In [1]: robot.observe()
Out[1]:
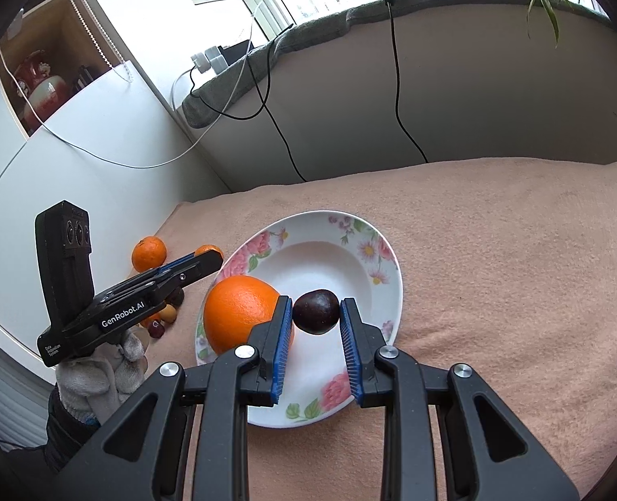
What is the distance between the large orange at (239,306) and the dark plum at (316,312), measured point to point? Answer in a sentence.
I get 0.060 metres.
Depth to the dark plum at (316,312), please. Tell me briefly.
Depth: 0.113 metres.
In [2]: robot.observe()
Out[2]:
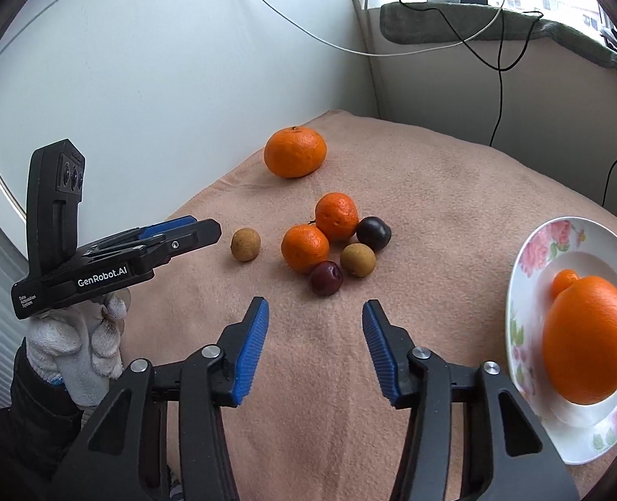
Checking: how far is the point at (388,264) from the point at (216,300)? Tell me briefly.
0.145 metres or so.
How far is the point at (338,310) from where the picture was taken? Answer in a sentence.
I'd estimate 0.167 metres.
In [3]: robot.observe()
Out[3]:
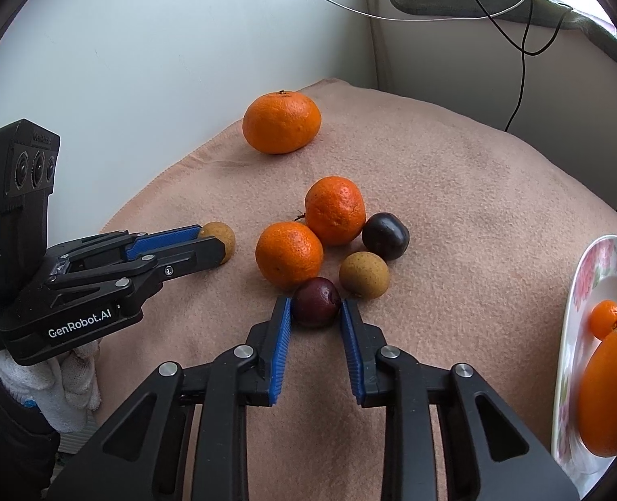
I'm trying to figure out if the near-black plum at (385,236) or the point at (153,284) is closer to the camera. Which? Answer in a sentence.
The point at (153,284) is nearer.
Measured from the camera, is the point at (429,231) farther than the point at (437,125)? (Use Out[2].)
No
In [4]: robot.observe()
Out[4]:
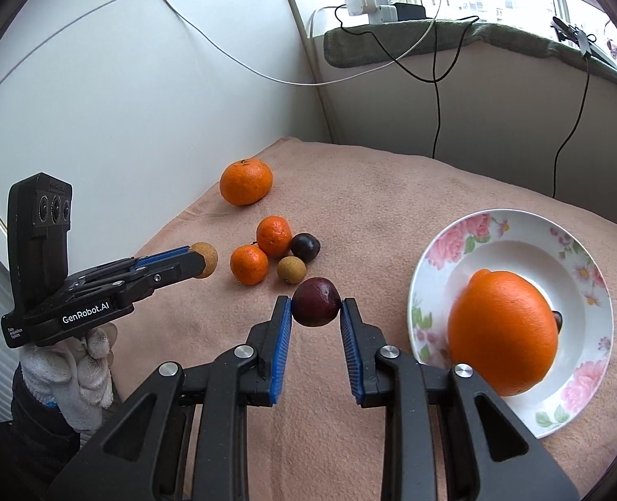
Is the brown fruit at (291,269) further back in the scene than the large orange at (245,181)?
No
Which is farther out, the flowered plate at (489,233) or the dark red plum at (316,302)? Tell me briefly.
the flowered plate
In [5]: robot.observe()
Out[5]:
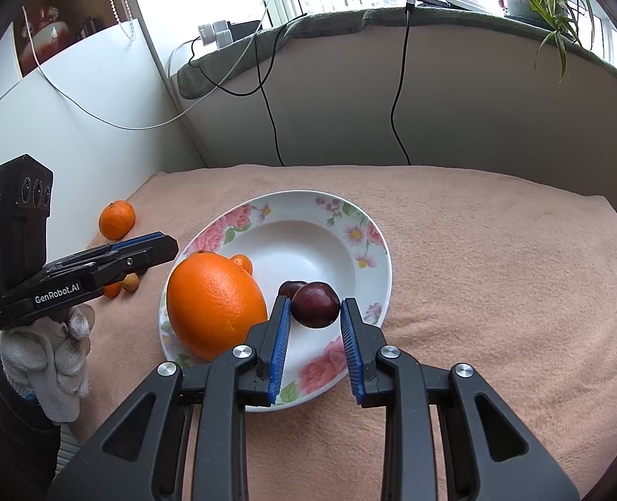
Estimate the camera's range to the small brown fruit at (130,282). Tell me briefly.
Looks like 0.232 metres.
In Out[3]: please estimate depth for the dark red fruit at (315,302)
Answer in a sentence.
It's roughly 0.115 metres from the lens.
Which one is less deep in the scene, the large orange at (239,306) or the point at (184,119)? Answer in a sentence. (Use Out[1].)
The large orange at (239,306) is nearer the lens.
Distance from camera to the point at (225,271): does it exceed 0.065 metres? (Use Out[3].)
Yes
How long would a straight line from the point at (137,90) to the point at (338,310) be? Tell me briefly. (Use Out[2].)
About 0.311 metres apart.
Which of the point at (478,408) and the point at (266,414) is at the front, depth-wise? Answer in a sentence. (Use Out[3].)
The point at (478,408) is nearer.
